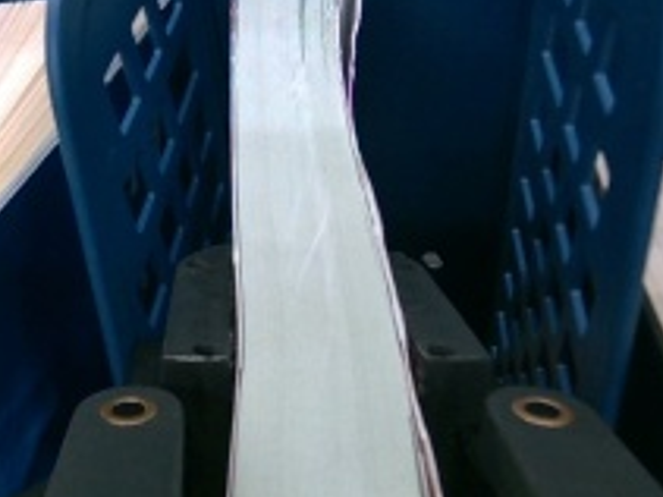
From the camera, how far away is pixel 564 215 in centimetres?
14.1

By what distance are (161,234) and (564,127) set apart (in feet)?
0.274

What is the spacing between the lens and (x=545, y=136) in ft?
0.518

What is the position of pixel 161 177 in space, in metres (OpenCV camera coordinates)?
(-0.036, -0.015, 0.142)

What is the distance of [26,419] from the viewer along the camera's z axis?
0.130 metres

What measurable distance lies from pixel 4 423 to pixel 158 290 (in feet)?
0.128

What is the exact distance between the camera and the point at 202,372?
7.7cm

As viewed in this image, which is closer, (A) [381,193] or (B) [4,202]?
(B) [4,202]

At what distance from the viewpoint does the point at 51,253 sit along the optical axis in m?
0.124

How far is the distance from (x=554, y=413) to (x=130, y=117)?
0.088 m

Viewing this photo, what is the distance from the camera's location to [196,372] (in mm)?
77

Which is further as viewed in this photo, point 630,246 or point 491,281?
point 491,281

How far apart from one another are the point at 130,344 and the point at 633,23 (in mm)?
92

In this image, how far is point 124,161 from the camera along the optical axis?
12.0cm

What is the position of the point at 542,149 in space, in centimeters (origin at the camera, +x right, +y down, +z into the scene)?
(4.6, -2.2, 16.0)

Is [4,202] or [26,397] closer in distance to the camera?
[4,202]

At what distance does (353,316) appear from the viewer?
0.269 ft
